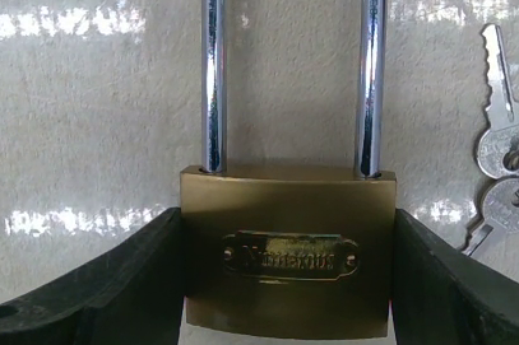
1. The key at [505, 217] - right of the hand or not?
yes
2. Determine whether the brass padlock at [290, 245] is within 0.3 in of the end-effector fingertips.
no
